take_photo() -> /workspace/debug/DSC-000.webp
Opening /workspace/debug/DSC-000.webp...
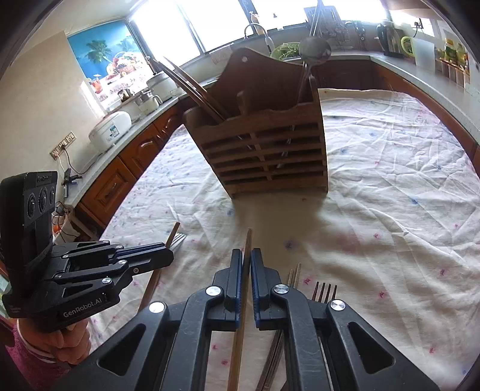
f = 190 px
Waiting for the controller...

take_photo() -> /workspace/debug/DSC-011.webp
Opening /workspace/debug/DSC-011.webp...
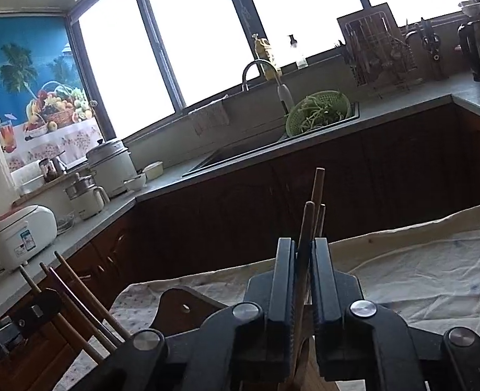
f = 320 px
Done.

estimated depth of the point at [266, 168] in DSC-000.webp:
0.215 metres.
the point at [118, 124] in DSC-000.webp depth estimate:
1.013 metres.
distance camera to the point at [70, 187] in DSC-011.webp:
1.476 metres.
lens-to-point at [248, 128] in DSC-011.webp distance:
1.741 metres.
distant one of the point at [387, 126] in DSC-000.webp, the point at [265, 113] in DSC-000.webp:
The point at [387, 126] in DSC-000.webp.
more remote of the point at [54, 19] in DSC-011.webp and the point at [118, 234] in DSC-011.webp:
The point at [54, 19] in DSC-011.webp.
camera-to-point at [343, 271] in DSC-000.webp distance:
0.149 metres.
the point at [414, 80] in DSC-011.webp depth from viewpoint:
1.228 metres.
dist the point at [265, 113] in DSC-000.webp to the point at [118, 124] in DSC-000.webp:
1.359 metres.
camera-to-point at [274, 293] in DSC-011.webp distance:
0.089 metres.
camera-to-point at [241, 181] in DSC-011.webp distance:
1.278 metres.
